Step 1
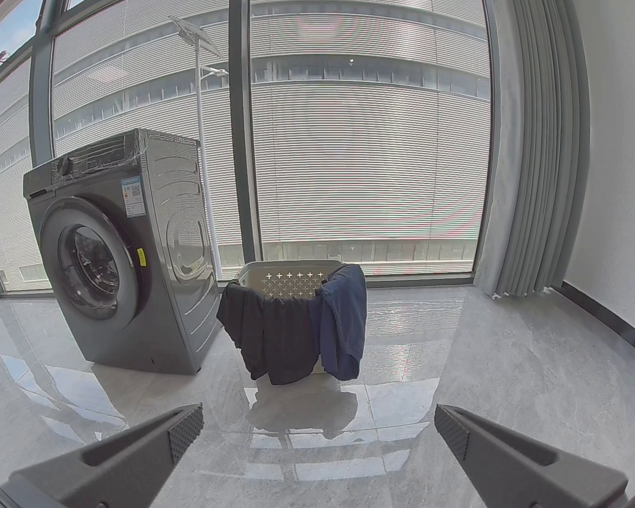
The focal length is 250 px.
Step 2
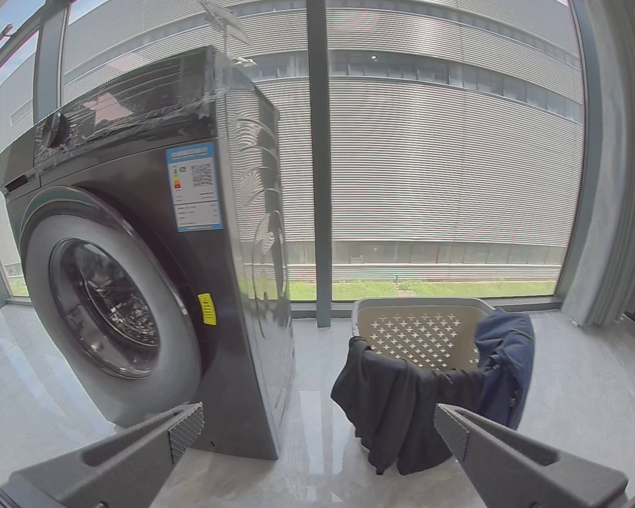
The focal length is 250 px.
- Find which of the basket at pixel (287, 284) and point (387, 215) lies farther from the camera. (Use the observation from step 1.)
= point (387, 215)
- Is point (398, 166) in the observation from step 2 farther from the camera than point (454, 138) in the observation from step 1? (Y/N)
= N.
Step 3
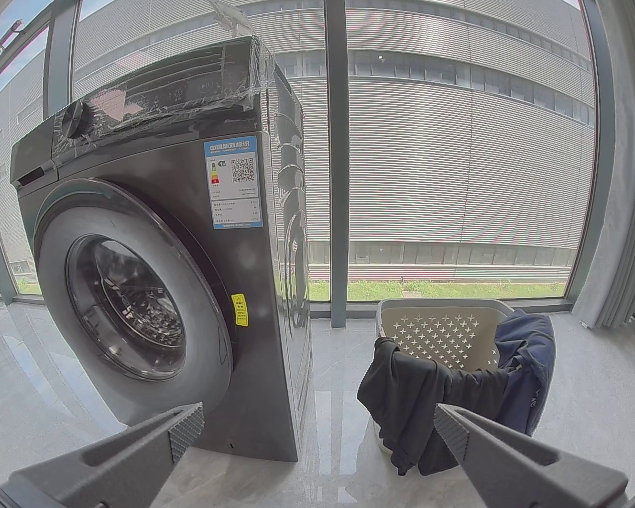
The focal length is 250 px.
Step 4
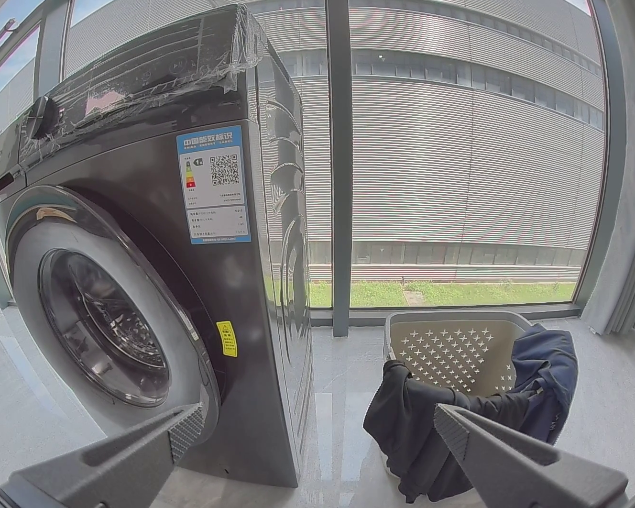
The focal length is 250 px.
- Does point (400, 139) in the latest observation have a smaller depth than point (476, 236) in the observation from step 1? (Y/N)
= Y.
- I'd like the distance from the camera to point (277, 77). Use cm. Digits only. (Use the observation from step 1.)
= 119.1
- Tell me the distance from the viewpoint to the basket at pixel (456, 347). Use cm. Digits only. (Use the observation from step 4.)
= 57.9
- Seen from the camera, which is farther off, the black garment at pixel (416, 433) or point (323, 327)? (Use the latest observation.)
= point (323, 327)
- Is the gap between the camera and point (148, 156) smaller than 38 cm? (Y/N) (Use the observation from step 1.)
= N.
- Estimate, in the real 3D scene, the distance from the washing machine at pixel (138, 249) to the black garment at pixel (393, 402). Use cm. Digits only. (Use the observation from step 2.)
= 46.9
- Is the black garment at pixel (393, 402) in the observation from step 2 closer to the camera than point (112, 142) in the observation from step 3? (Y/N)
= N.
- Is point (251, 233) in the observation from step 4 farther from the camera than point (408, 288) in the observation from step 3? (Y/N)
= N.
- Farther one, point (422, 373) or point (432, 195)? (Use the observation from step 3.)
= point (432, 195)
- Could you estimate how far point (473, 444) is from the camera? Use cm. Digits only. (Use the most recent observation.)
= 6.3
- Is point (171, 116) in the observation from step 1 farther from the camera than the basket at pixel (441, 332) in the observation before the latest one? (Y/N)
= Y.
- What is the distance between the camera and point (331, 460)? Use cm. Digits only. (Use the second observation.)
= 51.4
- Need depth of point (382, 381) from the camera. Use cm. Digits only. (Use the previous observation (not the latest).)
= 40.9
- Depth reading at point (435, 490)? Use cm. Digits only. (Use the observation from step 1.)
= 41.0
